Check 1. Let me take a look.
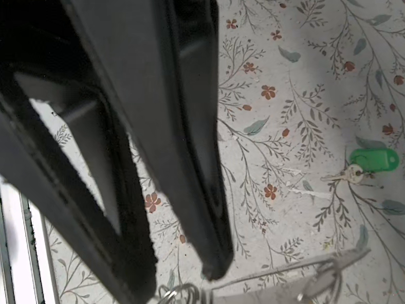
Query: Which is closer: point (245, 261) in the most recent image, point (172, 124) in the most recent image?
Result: point (172, 124) in the most recent image
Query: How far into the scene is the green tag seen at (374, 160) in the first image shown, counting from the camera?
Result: approx. 35.0 centimetres
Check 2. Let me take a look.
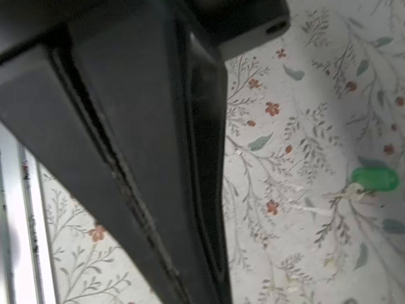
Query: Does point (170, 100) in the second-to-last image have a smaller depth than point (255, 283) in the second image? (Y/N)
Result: Y
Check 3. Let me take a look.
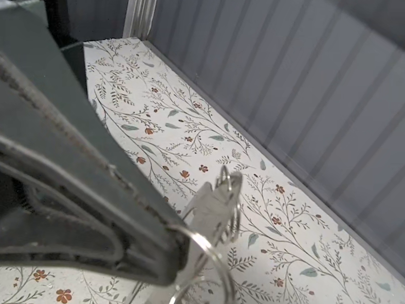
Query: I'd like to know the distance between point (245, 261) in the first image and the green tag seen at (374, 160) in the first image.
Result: approx. 16.2 centimetres
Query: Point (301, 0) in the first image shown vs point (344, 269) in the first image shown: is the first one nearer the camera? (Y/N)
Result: N
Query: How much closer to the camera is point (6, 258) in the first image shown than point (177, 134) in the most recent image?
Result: 27.6 centimetres
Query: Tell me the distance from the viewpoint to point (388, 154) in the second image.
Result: approx. 36.4 centimetres
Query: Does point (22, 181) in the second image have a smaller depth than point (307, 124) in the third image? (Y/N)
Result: Y
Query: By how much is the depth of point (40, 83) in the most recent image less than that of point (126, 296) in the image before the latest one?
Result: 25.3 centimetres
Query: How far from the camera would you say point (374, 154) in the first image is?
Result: approx. 35.1 centimetres
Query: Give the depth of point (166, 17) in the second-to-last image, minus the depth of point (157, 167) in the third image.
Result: -50.0 centimetres
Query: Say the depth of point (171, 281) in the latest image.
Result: approx. 8.5 centimetres
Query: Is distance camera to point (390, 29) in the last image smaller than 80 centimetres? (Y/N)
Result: Y
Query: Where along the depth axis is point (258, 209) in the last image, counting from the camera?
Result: approx. 57.5 centimetres
